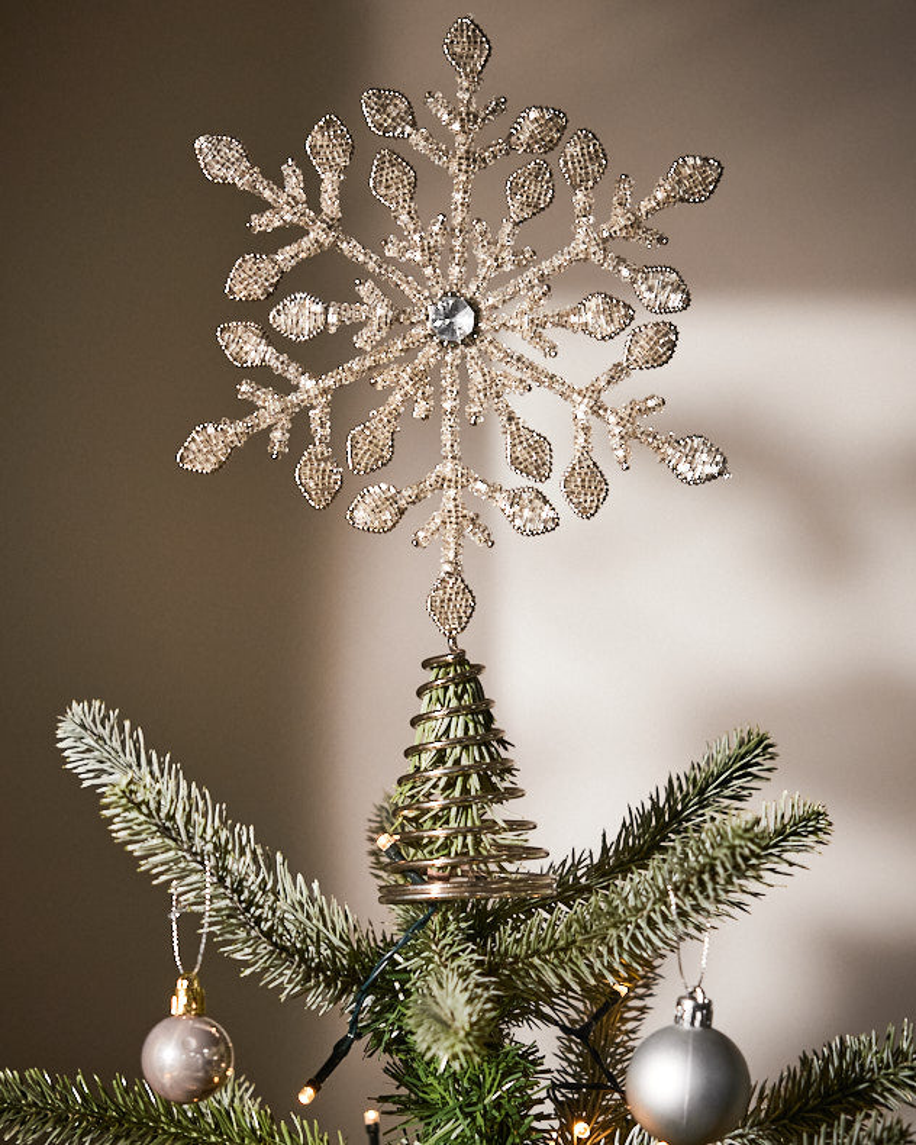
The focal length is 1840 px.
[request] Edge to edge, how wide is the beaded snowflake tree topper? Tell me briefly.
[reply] About 24.3 centimeters, judging by the image.
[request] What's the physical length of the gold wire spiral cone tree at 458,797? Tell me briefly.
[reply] That's around 9.6 centimeters.
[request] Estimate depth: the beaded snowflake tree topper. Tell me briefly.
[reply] The camera is 75.3 centimeters from the beaded snowflake tree topper.
